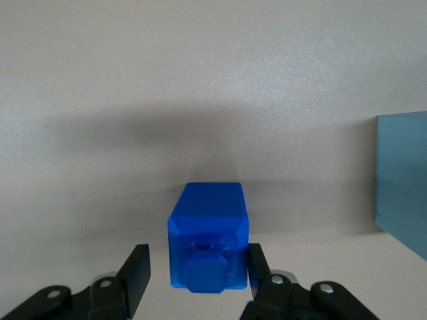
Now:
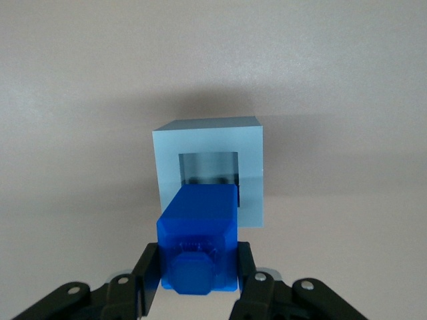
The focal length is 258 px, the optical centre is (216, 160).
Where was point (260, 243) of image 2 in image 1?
out of view
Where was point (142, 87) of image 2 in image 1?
[331, 70]
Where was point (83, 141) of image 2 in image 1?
[233, 155]
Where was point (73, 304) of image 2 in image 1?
on the gripper
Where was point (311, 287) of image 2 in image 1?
on the gripper
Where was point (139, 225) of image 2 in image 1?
[304, 273]
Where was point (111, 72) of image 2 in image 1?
[287, 50]
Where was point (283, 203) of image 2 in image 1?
out of view
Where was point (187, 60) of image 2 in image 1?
[404, 29]
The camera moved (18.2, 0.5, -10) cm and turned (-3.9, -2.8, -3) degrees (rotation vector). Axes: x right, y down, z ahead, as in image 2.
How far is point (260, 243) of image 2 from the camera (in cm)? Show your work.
In image 1: out of view, so can't triangulate
Depth ≈ 32.1 cm
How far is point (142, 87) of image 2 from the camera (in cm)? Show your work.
In image 1: (331, 70)
Lens distortion: small
With the camera's turn undone = (331, 70) rotated by (3.9, 2.8, 3) degrees = (355, 54)
Shift in x = 355 − 142 = 213 px
Pixels from centre = 355 − 216 = 139 px
Depth = (focal length × move right − pixels from centre × move ahead) ÷ shift = (258 × 18.2 − 139 × (-10)) ÷ 213 = (4695.6 − (-1390)) ÷ 213 = 6085.6 ÷ 213 = 28.6 cm
